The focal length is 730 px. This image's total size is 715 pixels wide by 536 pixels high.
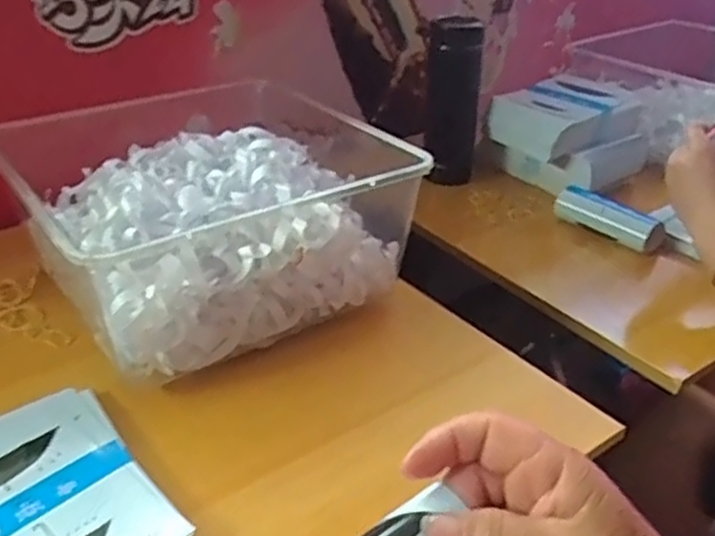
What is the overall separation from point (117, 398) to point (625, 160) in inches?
30.32

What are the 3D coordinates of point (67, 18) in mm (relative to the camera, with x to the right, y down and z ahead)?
(-308, -265, 781)

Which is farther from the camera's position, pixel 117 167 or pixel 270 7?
pixel 270 7

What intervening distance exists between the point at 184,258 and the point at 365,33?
0.573 m

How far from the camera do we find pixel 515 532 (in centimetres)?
26.1

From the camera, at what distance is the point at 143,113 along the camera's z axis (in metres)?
0.730

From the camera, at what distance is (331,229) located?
0.588 m

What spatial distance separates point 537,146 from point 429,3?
0.265 m

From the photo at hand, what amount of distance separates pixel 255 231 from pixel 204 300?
66mm

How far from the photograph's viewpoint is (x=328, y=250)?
0.605m

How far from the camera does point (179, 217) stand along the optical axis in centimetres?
55.9

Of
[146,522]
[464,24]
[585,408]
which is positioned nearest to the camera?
[146,522]

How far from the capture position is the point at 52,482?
0.481m

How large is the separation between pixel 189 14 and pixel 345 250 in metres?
0.415

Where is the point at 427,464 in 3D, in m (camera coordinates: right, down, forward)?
(0.027, 0.076, 0.285)

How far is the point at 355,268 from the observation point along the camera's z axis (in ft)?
2.098

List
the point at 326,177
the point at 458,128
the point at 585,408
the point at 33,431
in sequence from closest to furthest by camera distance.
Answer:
1. the point at 33,431
2. the point at 585,408
3. the point at 326,177
4. the point at 458,128

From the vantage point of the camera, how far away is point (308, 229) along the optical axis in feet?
1.929

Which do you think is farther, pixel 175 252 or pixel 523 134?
pixel 523 134

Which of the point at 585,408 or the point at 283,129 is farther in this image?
the point at 283,129

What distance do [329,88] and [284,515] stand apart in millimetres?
675

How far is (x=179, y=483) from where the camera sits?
49.5 cm

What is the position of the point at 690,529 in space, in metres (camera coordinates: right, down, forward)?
(0.515, 0.405, 1.133)
